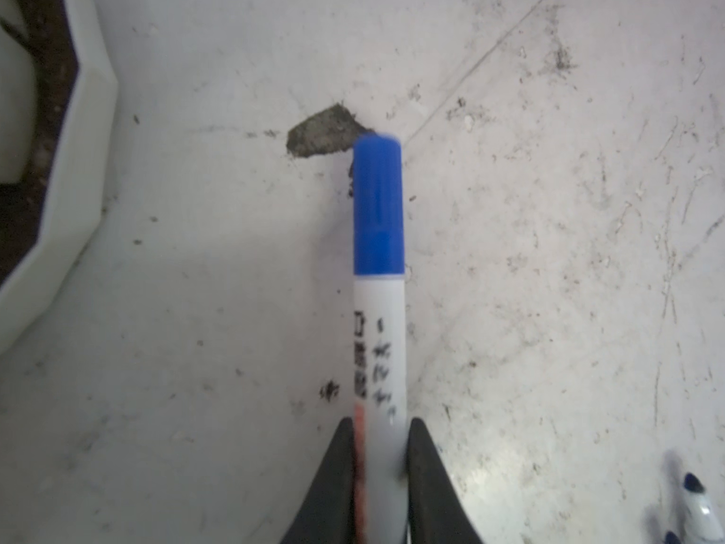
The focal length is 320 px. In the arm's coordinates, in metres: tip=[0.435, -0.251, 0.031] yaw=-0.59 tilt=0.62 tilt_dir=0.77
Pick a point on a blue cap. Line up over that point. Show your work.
Blue cap: at (379, 247)
Going straight down, the gripper lands at: (386, 436)
Offset right in the picture ≈ -0.005 m
Offset up in the picture ≈ 0.050 m
Picture right, in the arm's axes = (cos(yaw), sin(yaw)) = (cos(-0.59), sin(-0.59)) = (0.831, -0.556)
Picture up, in the arm's axes = (-sin(yaw), cos(yaw)) = (0.556, 0.831)
Move = offset right × picture right + offset up × picture up = -0.005 × (0.831, -0.556) + 0.050 × (0.556, 0.831) = (0.024, 0.044) m
New position = tip + move = (0.435, -0.251) + (0.024, 0.044) = (0.459, -0.207) m
Length of the move = √(0.024² + 0.044²) = 0.050 m
Lined up before moving (within 0.02 m)? 0.050 ≥ 0.02, so no
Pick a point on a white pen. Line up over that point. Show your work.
White pen: at (379, 294)
Going straight down, the gripper lands at: (386, 436)
Offset right in the picture ≈ -0.005 m
Offset up in the picture ≈ 0.039 m
Picture right, in the arm's axes = (cos(yaw), sin(yaw)) = (cos(-0.59), sin(-0.59)) = (0.831, -0.556)
Picture up, in the arm's axes = (-sin(yaw), cos(yaw)) = (0.556, 0.831)
Move = offset right × picture right + offset up × picture up = -0.005 × (0.831, -0.556) + 0.039 × (0.556, 0.831) = (0.018, 0.035) m
New position = tip + move = (0.435, -0.251) + (0.018, 0.035) = (0.453, -0.216) m
Length of the move = √(0.018² + 0.035²) = 0.039 m
Lined up before moving (within 0.02 m)? 0.039 ≥ 0.02, so no
